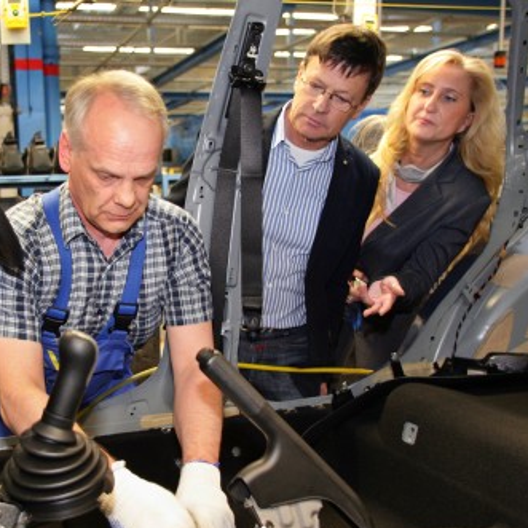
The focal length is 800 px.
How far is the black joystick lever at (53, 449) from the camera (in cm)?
108.1
